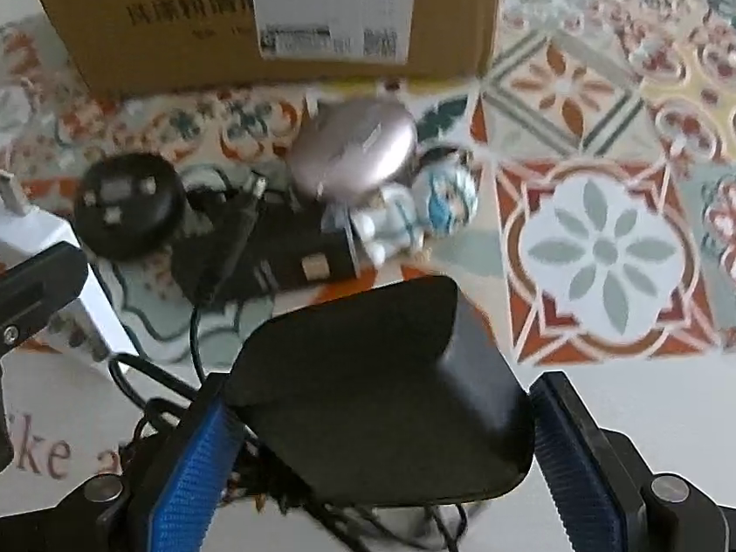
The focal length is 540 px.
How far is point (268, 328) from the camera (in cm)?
11.5
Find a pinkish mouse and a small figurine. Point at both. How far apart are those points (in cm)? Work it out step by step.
Pinkish mouse: pixel (352, 148), depth ≈ 21.7 cm
Small figurine: pixel (422, 210), depth ≈ 20.7 cm
Offset in the image plane ≈ 3.8 cm
Depth offset = 21.7 - 20.7 = 1.0 cm
Straight-line distance = √(offset in the image plane² + depth offset²) = √(3.8² + 1.0²) = 3.9 cm
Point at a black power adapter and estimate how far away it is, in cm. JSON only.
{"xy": [387, 393], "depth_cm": 9.2}
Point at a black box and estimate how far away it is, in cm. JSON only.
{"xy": [273, 262], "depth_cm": 19.8}
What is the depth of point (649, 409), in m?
0.181
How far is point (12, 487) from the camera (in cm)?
17.5
